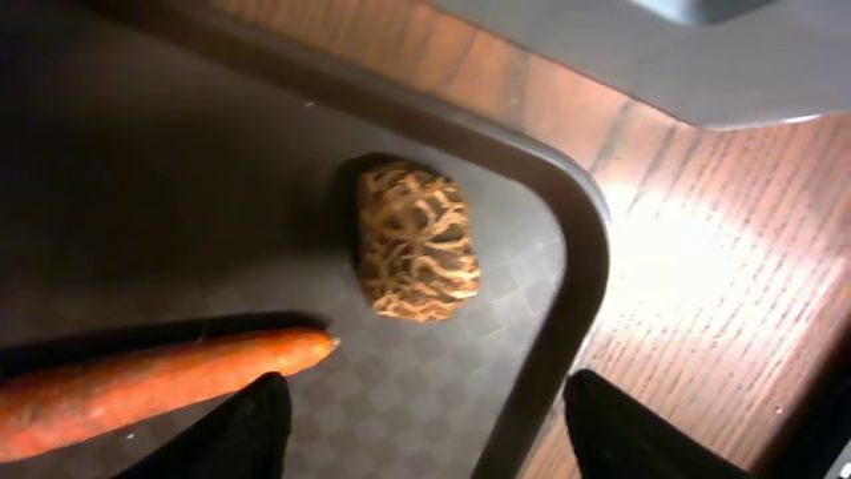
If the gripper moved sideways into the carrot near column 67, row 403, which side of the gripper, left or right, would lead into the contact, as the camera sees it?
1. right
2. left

2

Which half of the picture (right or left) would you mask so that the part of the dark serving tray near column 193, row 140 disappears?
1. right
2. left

2

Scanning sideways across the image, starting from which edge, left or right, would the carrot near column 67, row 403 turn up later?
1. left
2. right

2

